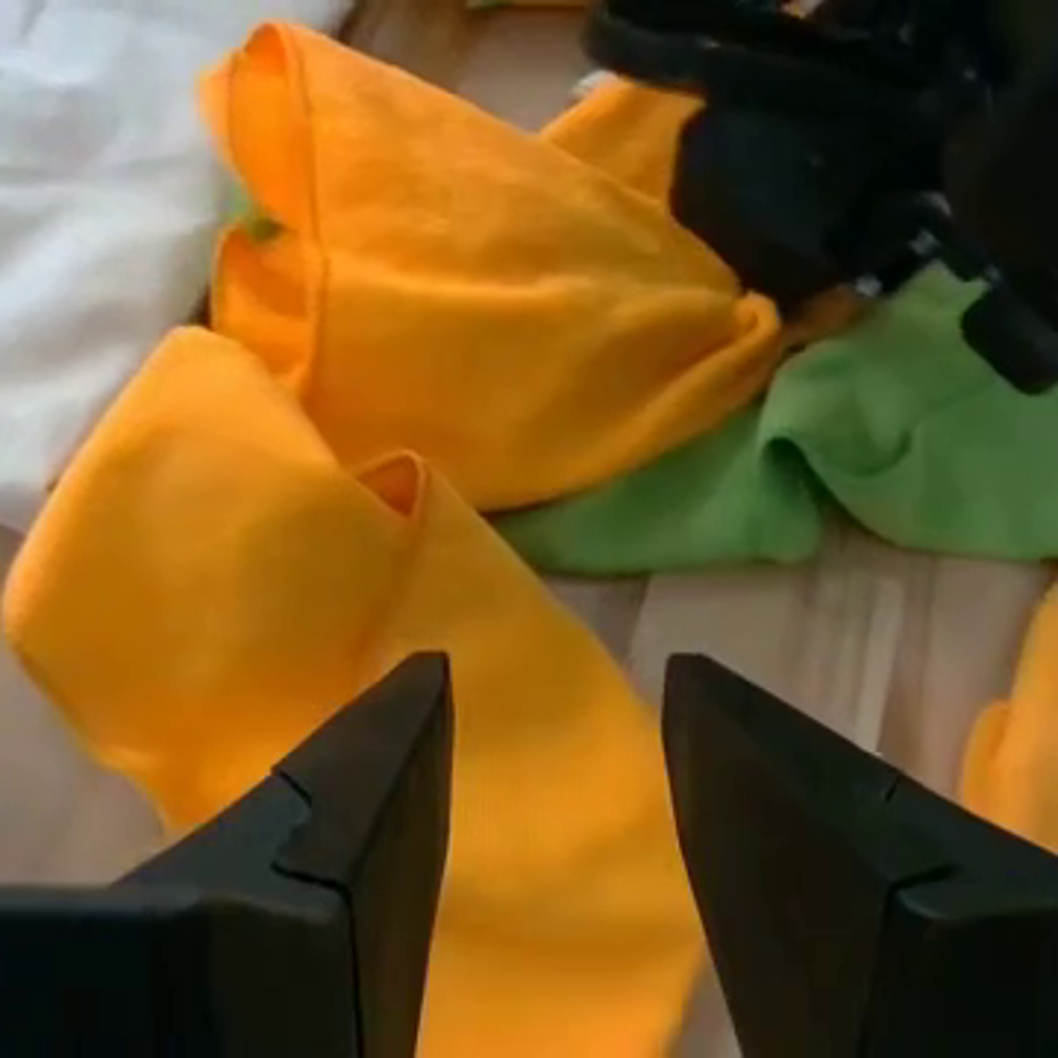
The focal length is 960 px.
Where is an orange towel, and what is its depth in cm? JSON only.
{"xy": [236, 574], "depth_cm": 27.2}
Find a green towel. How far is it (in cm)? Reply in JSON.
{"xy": [962, 465], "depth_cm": 34.3}
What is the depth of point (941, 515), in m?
0.342
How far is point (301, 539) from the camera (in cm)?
26.7
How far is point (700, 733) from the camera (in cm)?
9.0
